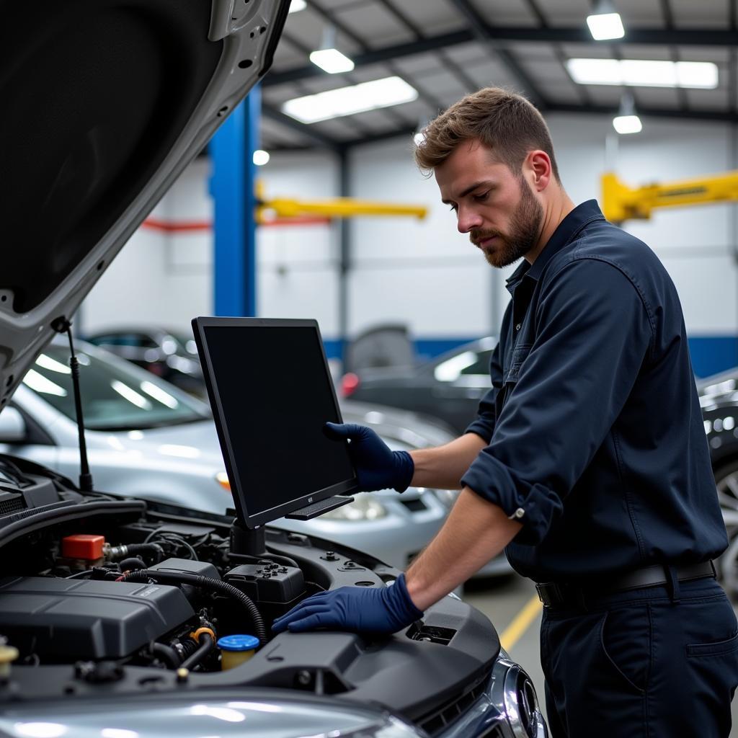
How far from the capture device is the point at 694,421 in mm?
1592

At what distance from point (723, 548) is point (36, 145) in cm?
149

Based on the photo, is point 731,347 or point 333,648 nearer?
point 333,648

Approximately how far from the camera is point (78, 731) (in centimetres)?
105

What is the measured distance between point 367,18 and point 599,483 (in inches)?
423

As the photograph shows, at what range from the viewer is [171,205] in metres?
19.2

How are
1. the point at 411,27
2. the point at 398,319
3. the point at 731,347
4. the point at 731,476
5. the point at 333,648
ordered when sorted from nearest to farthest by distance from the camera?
the point at 333,648
the point at 731,476
the point at 411,27
the point at 731,347
the point at 398,319

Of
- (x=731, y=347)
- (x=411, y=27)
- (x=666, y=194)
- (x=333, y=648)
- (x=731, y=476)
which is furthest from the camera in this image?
(x=731, y=347)

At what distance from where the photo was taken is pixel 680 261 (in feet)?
47.0

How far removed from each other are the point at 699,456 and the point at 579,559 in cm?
32

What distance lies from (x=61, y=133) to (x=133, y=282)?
1746cm

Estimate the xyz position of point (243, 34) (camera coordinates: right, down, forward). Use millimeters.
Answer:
(-254, -677, 1681)

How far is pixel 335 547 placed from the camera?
1.99m

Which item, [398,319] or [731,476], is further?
[398,319]

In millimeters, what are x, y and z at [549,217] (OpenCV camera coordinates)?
(368, -309, 1692)

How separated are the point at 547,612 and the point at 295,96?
13.3 metres

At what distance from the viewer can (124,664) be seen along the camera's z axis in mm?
1287

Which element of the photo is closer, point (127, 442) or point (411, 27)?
point (127, 442)

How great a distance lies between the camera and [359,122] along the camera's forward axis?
15.7 meters

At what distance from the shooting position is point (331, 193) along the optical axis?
56.7 feet

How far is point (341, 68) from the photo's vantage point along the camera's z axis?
36.5 ft

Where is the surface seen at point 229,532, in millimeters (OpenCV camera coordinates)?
(-337, 395, 2010)

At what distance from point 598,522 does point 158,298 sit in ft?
61.3
